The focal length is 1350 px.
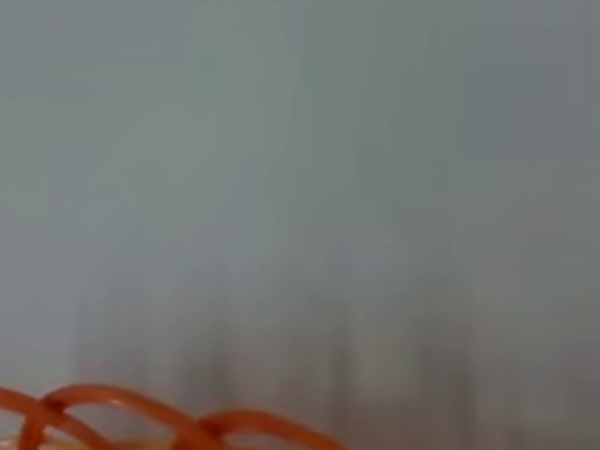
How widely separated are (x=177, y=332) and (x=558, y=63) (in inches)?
3.73

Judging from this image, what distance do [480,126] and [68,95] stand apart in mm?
110

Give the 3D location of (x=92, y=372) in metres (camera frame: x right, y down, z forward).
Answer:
(-0.043, 0.031, 0.285)

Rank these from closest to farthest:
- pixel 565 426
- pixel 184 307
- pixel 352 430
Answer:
pixel 565 426 < pixel 352 430 < pixel 184 307

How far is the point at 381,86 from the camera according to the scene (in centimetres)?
24.5

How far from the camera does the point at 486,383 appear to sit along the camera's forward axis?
22.4cm

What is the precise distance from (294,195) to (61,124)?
0.073m

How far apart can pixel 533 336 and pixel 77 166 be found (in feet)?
0.391

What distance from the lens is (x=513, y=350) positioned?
0.729 ft

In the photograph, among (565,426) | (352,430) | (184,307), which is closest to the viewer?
(565,426)

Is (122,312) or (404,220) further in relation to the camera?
(122,312)

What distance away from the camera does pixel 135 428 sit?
0.275 metres

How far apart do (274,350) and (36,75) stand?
9.8 centimetres

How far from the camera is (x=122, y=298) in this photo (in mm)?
282

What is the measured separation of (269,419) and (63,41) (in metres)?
0.108

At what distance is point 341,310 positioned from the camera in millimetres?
245

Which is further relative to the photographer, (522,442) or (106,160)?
(106,160)

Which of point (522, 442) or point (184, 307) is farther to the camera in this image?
point (184, 307)

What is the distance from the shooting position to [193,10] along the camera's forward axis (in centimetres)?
27.9

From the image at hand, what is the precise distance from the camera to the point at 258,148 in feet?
0.861

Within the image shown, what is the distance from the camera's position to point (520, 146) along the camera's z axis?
22.5cm

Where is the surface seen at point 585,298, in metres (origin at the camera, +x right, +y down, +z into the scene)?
(0.044, 0.011, 0.215)

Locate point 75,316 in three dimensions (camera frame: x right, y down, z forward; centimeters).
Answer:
(-4.8, 2.0, 29.1)
